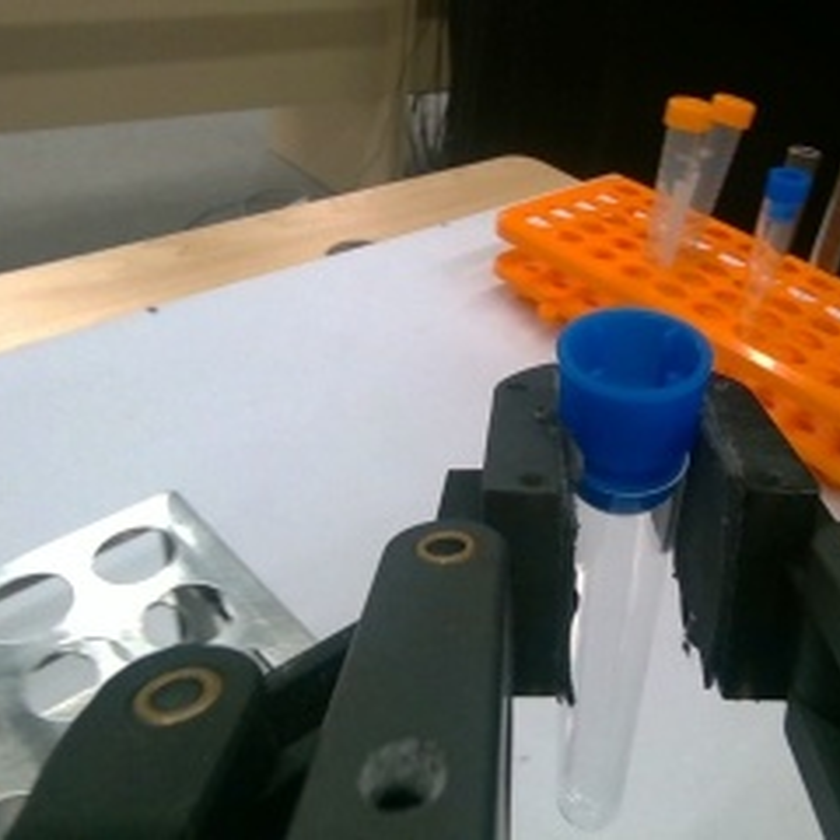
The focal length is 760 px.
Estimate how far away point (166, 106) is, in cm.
146.3
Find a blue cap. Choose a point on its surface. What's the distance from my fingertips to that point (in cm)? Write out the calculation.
Where the fingertips would meet: at (606, 433), depth ≈ 11.2 cm
Blue cap: at (635, 355), depth ≈ 9.9 cm
Ahead = object depth - fingertip depth = 9.9 - 11.2 = -1.3 cm
Right of the fingertips ≈ 0.3 cm
Down from the fingertips ≈ -1.0 cm
Total distance = √(ahead² + right² + down²) = √((-1.3)² + 0.3² + (-1.0)²) = 1.7 cm
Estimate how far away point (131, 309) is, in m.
0.407
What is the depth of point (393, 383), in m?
0.365
